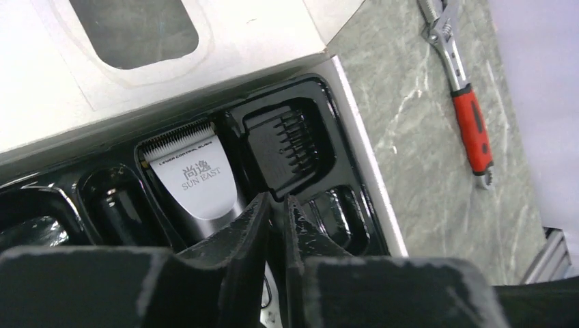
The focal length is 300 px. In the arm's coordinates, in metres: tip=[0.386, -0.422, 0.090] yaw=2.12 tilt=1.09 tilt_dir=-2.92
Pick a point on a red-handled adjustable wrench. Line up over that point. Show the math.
Red-handled adjustable wrench: at (477, 150)
Spot straight below the gripper: (229, 199)
Offset right in the picture ≈ 0.297 m
Offset up in the picture ≈ 0.060 m
Picture right, in the arm's axes = (cos(yaw), sin(yaw)) = (cos(2.12), sin(2.12)) = (-0.522, 0.853)
Picture up, in the arm's axes = (-sin(yaw), cos(yaw)) = (-0.853, -0.522)
Move = offset right * picture right + offset up * picture up = 0.297 * (-0.522, 0.853) + 0.060 * (-0.853, -0.522) = (-0.206, 0.222) m
Target = tip + move = (0.386, -0.422) + (-0.206, 0.222) = (0.180, -0.200) m
Length of the move = sqrt((-0.206)^2 + 0.222^2) = 0.303 m
Already lined up (within 0.02 m)? 0.303 >= 0.02, so no
